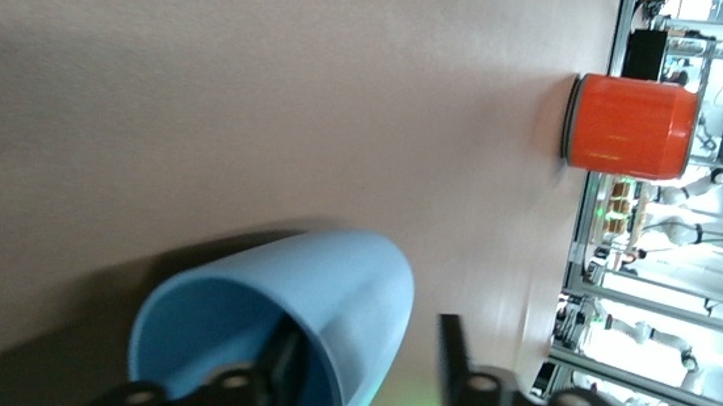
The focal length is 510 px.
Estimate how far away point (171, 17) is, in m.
0.162
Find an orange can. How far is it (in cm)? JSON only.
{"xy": [629, 125], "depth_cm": 86.1}
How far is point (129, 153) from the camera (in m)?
0.158
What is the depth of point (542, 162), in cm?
79.3
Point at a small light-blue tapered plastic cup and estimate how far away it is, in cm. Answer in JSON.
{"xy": [343, 283], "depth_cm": 18.0}
